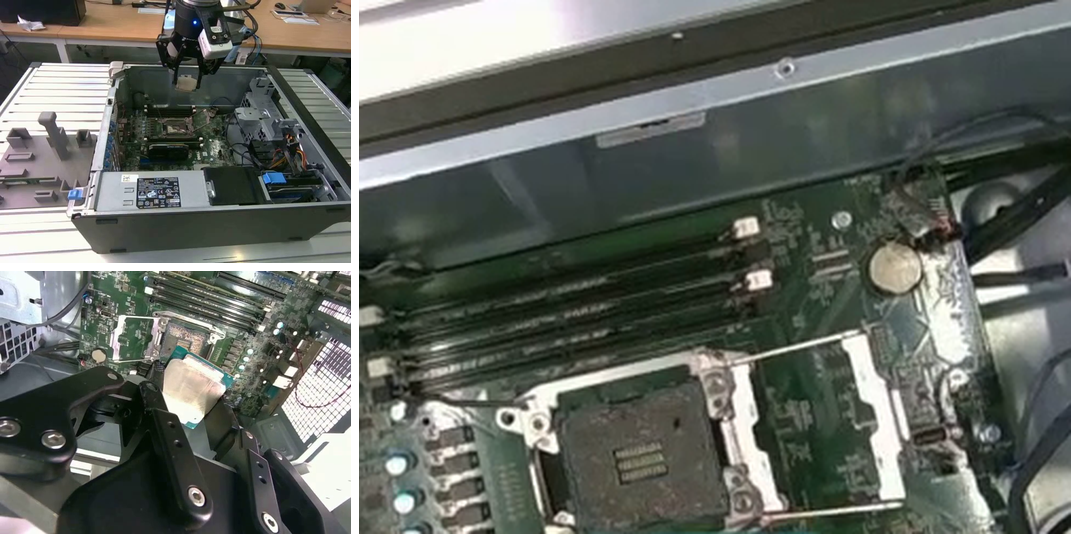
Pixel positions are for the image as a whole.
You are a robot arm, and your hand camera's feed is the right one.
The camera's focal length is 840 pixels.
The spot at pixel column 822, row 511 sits 31.8 centimetres from the camera.
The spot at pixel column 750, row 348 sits 33.0 centimetres from the camera.
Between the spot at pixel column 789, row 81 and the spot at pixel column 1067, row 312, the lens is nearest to the spot at pixel column 789, row 81.
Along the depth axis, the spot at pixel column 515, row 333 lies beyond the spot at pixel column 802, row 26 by 13.1 centimetres.
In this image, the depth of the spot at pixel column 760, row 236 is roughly 33.7 centimetres.
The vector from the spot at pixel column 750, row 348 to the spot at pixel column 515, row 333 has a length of 9.2 centimetres.
